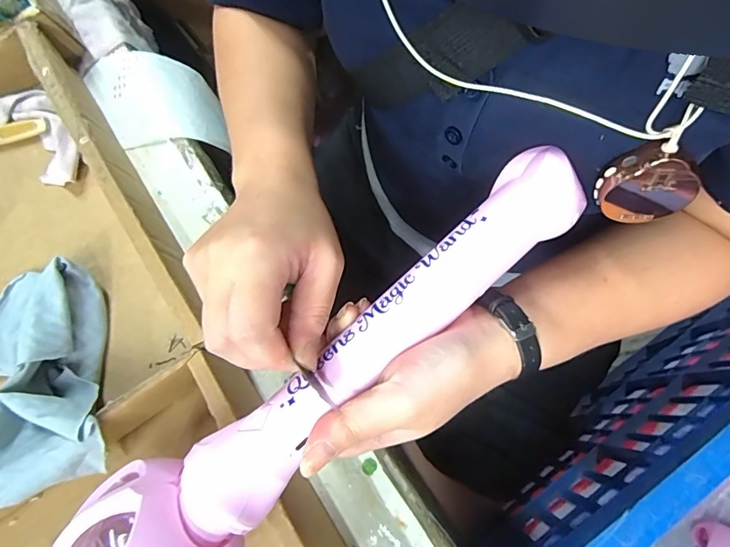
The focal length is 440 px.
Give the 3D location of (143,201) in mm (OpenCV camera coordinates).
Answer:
(-175, -58, 359)

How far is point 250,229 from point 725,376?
443 mm

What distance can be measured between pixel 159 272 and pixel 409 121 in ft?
0.66

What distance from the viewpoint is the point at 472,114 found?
23.7cm

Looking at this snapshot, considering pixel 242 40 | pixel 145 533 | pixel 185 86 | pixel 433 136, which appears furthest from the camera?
pixel 185 86

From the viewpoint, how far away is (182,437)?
32.6 cm

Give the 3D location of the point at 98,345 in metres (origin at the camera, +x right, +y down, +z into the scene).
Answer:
(-0.206, 0.056, 0.353)

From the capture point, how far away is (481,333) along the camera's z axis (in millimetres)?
224

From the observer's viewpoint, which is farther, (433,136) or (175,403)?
(175,403)

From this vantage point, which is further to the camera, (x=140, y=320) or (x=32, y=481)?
(x=140, y=320)

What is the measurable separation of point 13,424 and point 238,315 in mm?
236

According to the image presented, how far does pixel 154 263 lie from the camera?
314 mm

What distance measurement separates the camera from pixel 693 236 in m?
0.25

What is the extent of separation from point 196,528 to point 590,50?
0.954 feet

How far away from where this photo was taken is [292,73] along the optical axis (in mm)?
313

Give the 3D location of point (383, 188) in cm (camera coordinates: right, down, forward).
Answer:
(1.9, -8.1, 41.7)

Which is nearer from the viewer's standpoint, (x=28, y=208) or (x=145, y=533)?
(x=145, y=533)

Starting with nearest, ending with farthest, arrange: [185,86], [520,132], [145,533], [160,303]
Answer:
[145,533] < [520,132] < [160,303] < [185,86]

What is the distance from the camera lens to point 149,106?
42.8cm

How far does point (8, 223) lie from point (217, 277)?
0.31 m

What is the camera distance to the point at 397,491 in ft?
0.99

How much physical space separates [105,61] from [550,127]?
43.7cm

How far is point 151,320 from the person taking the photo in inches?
14.17
